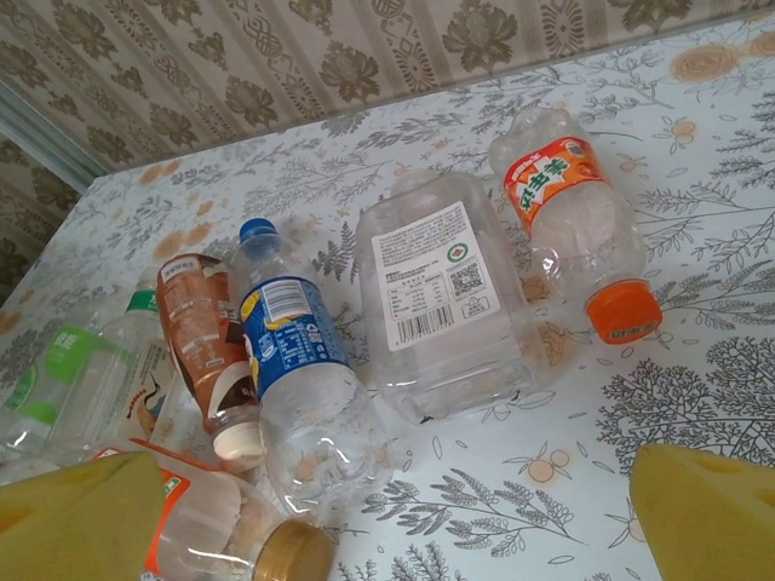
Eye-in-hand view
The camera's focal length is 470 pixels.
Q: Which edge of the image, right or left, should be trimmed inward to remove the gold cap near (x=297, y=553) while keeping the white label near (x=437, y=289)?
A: left
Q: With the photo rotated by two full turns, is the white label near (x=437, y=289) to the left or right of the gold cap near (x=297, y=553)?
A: right
